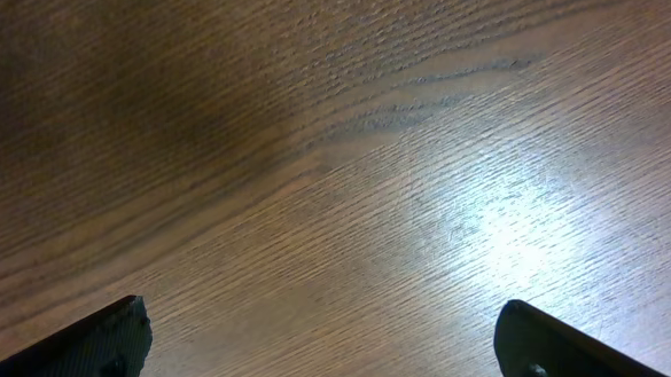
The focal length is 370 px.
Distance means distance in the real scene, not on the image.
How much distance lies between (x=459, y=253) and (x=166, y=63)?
0.152 metres

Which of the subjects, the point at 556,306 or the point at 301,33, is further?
the point at 556,306

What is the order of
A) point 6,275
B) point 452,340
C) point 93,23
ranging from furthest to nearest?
point 452,340 > point 6,275 > point 93,23

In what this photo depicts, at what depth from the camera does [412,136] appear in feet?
0.526

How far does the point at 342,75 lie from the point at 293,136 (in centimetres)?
3.2

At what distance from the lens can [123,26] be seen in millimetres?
135

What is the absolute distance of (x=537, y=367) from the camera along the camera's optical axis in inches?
3.19

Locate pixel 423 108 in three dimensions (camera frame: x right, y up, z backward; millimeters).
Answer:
(37, 34, -158)

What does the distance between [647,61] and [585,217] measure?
0.073 meters

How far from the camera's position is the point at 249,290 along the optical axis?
17.0 cm

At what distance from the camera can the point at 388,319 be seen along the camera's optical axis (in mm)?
184

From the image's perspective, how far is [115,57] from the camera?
0.450 feet

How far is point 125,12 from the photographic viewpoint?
0.134 metres

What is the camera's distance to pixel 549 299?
19.3cm

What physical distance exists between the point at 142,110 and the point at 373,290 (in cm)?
12.8

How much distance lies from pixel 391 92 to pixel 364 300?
9.7 cm

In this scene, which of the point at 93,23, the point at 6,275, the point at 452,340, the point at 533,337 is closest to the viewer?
the point at 533,337

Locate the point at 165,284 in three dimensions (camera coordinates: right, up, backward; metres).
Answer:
(-0.076, -0.043, -0.164)

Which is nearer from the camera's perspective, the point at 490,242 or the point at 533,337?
the point at 533,337

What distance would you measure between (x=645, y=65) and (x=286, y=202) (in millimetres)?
168

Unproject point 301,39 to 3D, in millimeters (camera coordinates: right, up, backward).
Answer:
(-14, 58, -144)

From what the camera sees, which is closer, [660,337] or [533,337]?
[533,337]

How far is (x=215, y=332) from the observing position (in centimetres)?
17.4
